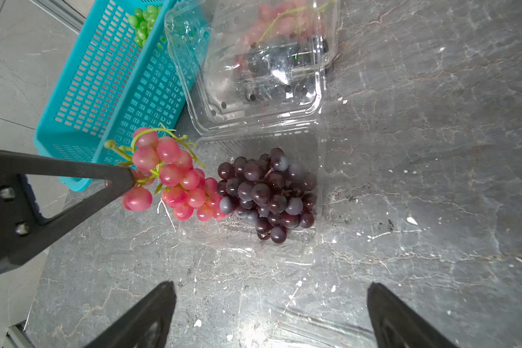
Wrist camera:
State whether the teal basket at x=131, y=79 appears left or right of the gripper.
That's left.

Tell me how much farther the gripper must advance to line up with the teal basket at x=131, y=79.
Roughly 23.2 centimetres ahead of the tips.

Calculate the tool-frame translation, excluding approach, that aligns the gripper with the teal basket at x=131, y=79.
Go 19.4 centimetres left and 7.9 centimetres up.

